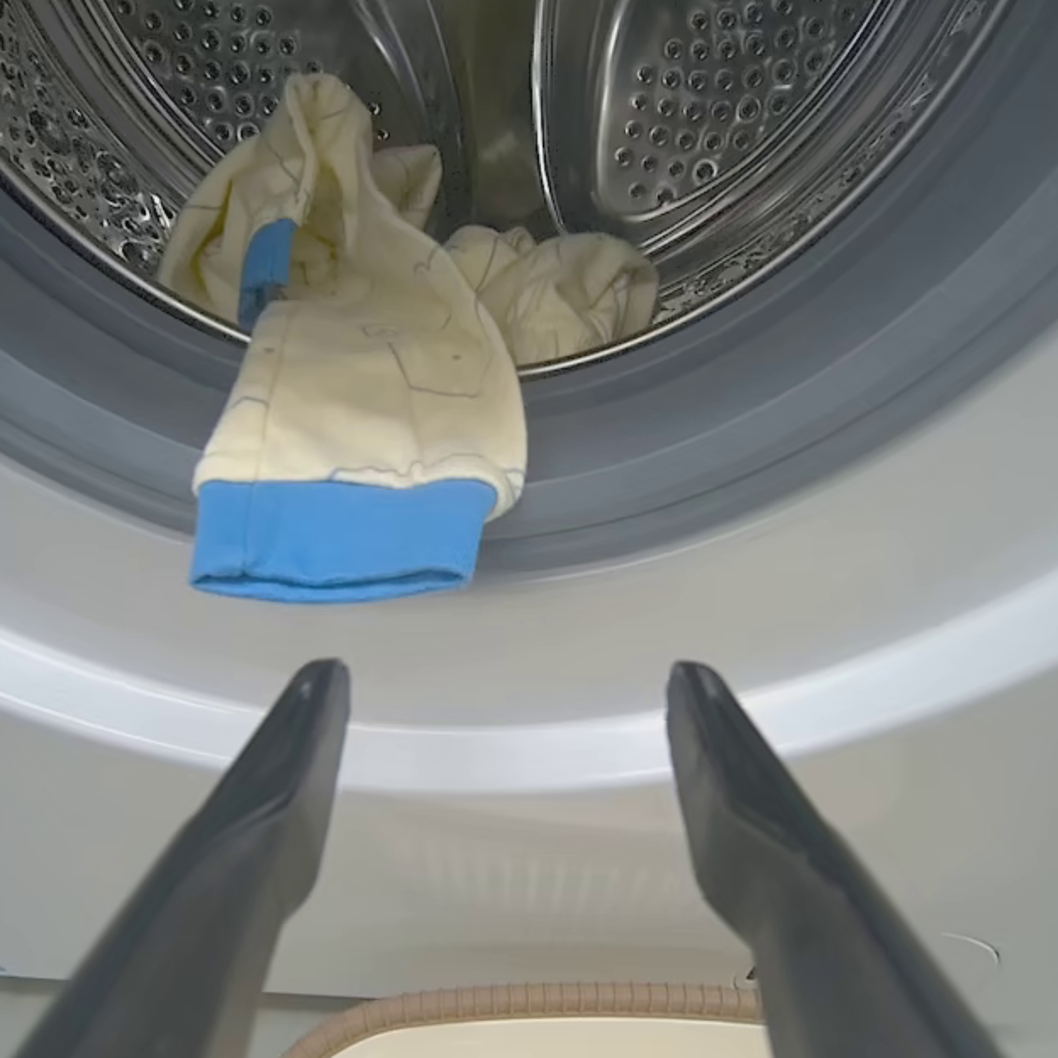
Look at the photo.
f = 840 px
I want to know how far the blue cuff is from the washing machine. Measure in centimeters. 18.3 cm
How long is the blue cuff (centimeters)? 6.6 cm
